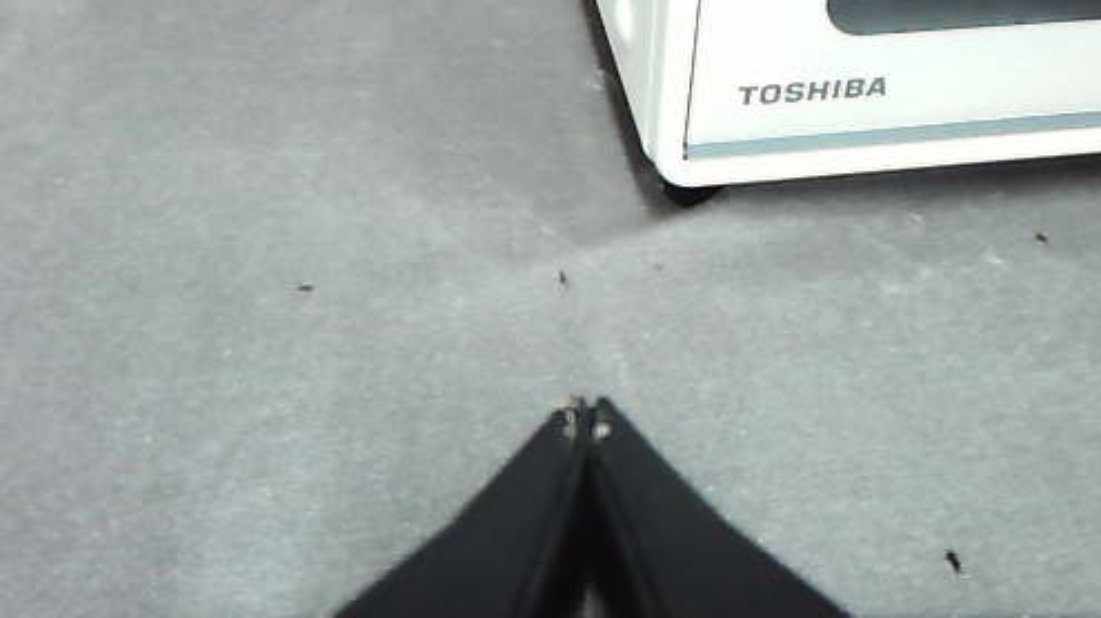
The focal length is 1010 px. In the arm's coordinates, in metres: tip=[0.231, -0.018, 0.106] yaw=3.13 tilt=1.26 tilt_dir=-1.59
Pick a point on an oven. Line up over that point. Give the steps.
Oven: at (792, 94)
Spot straight below the gripper: below the picture
Offset right in the picture ≈ 0.055 m
Offset up in the picture ≈ 0.157 m
Picture right, in the arm's axes = (cos(yaw), sin(yaw)) = (cos(3.13), sin(3.13)) = (-1.000, 0.012)
Picture up, in the arm's axes = (-sin(yaw), cos(yaw)) = (-0.012, -1.000)
Move = offset right · picture right + offset up · picture up = 0.055 · (-1.000, 0.012) + 0.157 · (-0.012, -1.000) = (-0.057, -0.156) m
Goal = tip + move = (0.231, -0.018) + (-0.057, -0.156) = (0.174, -0.174) m
Length of the move = √((-0.057)² + (-0.156)²) = 0.166 m
Already lined up (within 0.02 m)? 0.166 ≥ 0.02, so no
